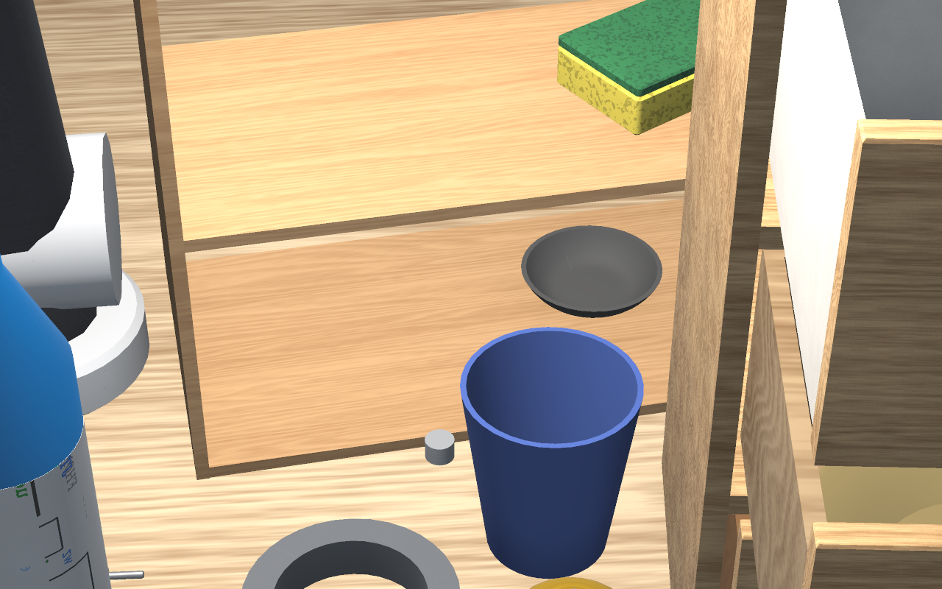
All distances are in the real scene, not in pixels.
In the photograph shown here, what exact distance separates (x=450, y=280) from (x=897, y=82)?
0.461m

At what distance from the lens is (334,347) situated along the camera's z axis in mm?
1127

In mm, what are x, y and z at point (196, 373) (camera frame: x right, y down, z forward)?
(-141, 41, 1006)

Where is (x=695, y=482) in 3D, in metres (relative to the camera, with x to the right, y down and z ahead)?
(0.099, 0.083, 0.865)

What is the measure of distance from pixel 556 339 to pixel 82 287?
258 mm

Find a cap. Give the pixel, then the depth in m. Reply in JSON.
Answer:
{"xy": [439, 447], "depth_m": 1.054}

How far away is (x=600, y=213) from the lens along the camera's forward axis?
123.0cm

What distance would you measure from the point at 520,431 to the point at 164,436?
204 mm

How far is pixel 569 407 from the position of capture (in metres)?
1.010

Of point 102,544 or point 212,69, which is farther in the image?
point 212,69

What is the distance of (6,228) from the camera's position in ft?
3.299

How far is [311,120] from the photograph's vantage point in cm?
103.8

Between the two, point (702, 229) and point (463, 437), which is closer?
point (702, 229)

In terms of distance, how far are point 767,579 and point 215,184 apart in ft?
1.239

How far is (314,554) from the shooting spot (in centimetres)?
98.1

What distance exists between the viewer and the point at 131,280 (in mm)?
1133

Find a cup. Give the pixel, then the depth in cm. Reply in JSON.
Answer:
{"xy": [550, 484], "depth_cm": 94.0}

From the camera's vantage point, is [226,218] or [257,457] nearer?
[226,218]

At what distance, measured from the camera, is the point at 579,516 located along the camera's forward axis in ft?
3.157
